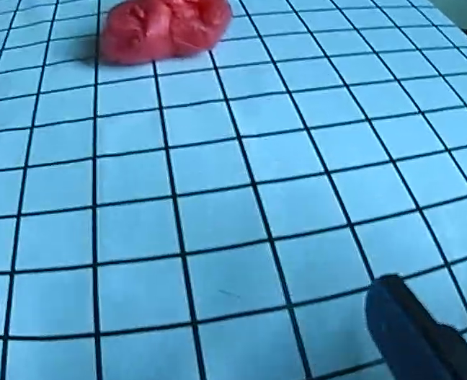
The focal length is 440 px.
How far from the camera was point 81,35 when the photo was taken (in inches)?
13.92

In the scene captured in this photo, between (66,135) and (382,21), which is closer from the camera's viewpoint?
(66,135)

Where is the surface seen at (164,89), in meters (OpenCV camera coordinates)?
(-0.048, -0.071, 0.303)

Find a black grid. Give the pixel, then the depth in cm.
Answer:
[118,210], 23.6 cm

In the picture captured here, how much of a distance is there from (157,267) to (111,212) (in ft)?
0.143

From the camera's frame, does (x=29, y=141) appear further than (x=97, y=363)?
Yes

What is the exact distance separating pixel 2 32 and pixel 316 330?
372 millimetres

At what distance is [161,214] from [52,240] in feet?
0.199

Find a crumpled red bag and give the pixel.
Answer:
(167, 19)

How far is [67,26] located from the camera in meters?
0.363

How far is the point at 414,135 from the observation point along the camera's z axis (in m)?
0.279

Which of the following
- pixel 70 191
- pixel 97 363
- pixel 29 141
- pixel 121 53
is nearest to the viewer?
pixel 97 363

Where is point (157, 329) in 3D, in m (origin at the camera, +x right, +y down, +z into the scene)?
(-0.033, 0.065, 0.194)

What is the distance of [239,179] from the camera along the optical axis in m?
0.252

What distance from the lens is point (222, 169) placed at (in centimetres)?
25.7

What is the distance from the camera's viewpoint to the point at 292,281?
21.2cm

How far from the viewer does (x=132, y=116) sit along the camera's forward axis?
285mm

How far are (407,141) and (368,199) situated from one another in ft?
0.198

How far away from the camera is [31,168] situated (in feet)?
0.830
